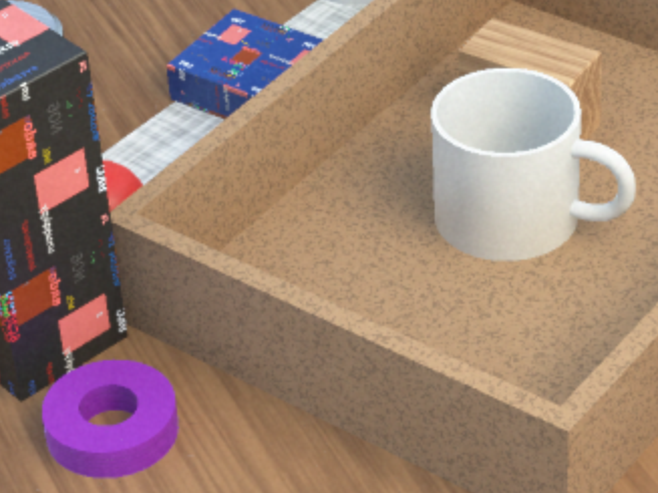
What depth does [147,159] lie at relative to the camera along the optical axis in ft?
4.73

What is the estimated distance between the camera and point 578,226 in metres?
1.37

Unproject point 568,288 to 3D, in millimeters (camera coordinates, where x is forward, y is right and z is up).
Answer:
(1325, 135, -24)

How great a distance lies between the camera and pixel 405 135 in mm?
1443

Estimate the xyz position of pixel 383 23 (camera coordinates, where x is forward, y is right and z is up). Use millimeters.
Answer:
(1426, 33, 136)

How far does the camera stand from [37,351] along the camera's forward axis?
49.93 inches

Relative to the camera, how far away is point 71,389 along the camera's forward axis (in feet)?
4.13

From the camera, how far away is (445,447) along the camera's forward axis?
1.20 meters

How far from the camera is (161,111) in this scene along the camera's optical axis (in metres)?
1.48

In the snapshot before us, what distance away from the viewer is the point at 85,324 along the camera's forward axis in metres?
1.29

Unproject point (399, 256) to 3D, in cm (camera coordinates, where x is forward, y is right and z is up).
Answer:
(135.4, 4.1, -0.6)

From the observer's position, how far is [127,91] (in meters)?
1.50
